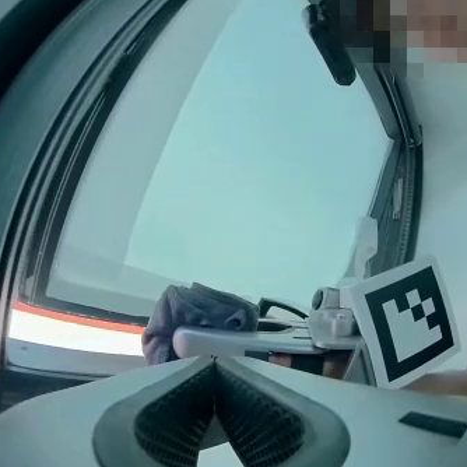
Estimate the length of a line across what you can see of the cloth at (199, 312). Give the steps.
Actual size ≈ 8.0 cm
Edge pixels: (145, 333), (240, 298)
Size in the image = sqrt((240 - 145)^2 + (333 - 298)^2) = 101 px
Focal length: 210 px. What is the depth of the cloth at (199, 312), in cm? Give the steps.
Depth = focal length * actual size / size in the image = 210 * 8.0 / 101 = 16.6 cm
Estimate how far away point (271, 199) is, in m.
0.397
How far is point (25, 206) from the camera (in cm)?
17.6
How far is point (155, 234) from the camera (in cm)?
30.3
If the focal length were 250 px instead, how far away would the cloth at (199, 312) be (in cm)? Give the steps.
Depth = focal length * actual size / size in the image = 250 * 8.0 / 101 = 19.8 cm
